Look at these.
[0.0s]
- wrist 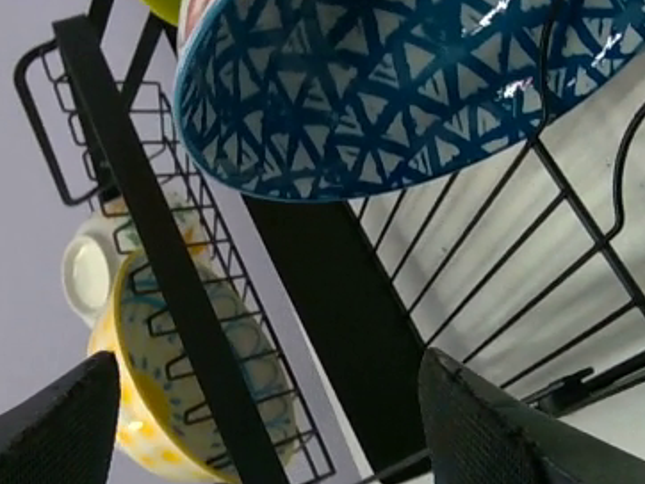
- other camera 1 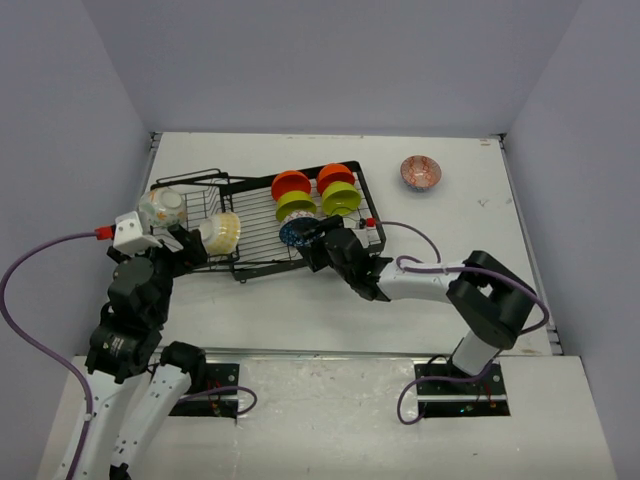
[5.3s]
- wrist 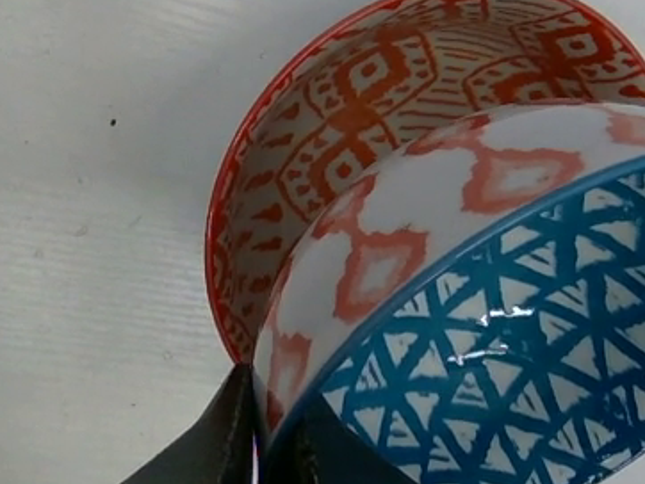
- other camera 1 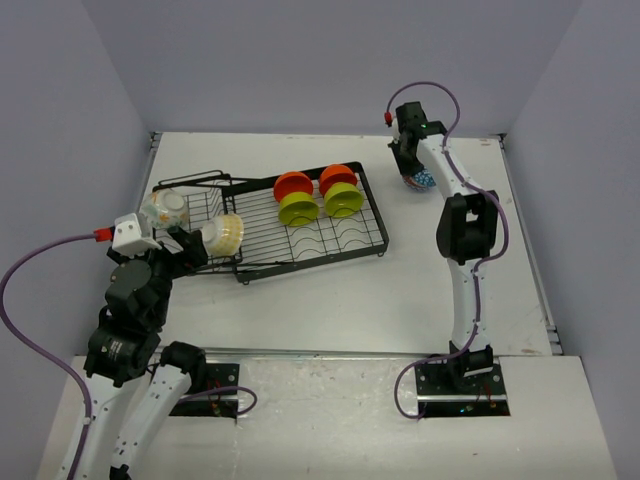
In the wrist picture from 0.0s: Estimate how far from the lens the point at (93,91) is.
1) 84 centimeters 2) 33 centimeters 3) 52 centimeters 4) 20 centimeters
2

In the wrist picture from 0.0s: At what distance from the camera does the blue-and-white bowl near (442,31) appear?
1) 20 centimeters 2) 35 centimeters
1

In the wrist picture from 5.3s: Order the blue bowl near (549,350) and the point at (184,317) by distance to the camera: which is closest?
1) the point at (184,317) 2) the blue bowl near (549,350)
2

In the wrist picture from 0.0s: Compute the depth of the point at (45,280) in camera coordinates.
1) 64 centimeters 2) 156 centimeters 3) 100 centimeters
1

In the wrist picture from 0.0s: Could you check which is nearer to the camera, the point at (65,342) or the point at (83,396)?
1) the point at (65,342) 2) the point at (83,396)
2

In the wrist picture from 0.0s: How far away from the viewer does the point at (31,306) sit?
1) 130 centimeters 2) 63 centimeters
2

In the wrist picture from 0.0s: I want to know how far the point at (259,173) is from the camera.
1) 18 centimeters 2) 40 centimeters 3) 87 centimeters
1

